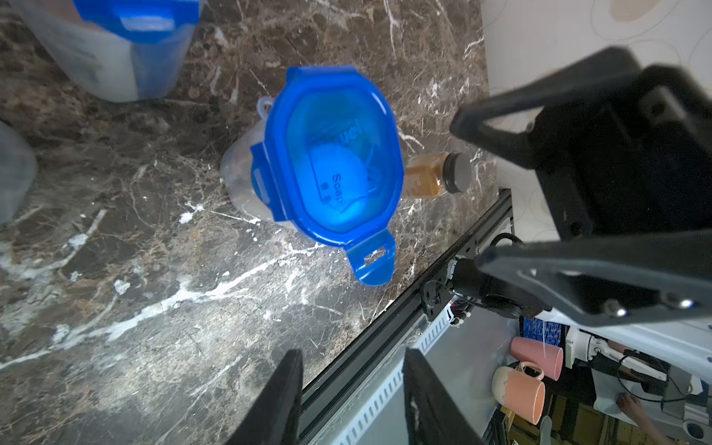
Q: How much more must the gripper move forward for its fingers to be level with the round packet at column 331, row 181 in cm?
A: 5.7 centimetres.
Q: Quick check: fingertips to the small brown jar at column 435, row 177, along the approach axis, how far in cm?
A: 21.7 centimetres.
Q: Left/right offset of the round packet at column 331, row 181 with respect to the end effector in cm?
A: Left: 1.1 centimetres.
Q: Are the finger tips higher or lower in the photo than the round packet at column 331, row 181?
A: Lower.
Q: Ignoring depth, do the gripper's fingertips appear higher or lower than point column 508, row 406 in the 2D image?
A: Higher.
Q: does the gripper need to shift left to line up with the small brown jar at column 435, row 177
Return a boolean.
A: False
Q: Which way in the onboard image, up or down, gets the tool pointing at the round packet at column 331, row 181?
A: Up.
